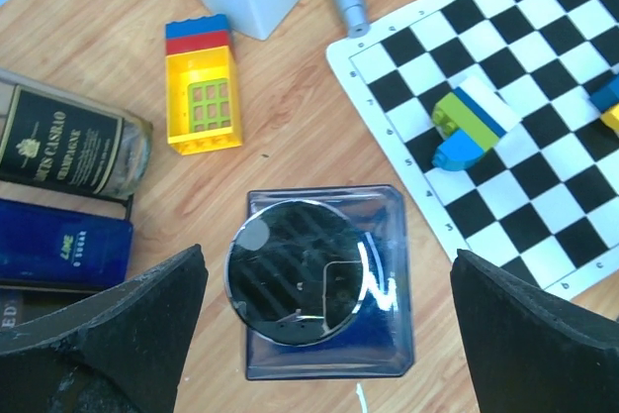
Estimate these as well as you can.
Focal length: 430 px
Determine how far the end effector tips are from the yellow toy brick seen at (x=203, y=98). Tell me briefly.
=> Approximately 35.4 centimeters.
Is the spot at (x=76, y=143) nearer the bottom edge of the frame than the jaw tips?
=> No.
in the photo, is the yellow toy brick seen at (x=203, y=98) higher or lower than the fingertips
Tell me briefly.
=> In the photo, the yellow toy brick seen at (x=203, y=98) appears higher than the fingertips.
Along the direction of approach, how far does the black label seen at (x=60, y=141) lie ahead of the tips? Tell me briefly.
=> I'd say 17.1 centimeters.
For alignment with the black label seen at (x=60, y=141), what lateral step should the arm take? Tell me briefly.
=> It's 21.5 centimeters to the left.
